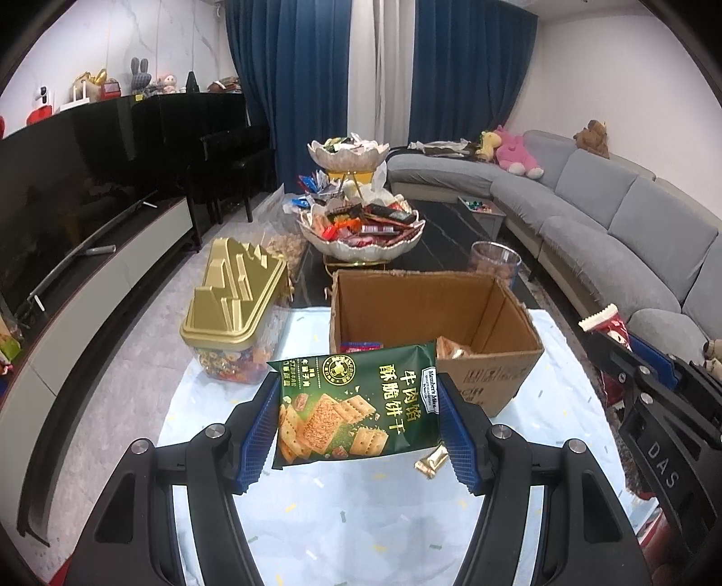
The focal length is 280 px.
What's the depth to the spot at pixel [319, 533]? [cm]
23.2 cm.
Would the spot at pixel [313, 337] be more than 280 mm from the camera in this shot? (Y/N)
Y.
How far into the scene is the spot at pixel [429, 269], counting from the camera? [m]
0.658 m.
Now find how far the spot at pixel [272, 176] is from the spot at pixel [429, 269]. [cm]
231.6 cm.
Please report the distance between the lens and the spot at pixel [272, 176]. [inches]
94.2 in.
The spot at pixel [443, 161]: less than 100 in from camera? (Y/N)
Y.
